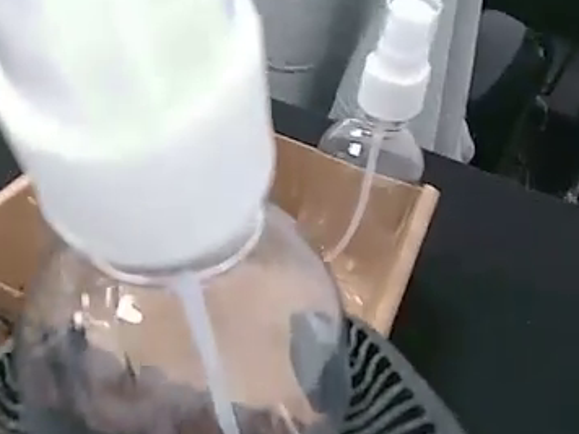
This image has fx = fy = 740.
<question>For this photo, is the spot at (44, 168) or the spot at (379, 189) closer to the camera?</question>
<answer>the spot at (44, 168)</answer>
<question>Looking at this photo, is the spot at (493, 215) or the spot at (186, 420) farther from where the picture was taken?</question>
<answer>the spot at (493, 215)</answer>
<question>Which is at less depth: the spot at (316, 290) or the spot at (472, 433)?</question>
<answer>the spot at (316, 290)</answer>
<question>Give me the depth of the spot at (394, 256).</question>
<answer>31.1cm</answer>
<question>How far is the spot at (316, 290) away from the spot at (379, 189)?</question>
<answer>19.5cm</answer>
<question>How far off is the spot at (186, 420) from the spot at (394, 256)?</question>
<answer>22.0cm</answer>
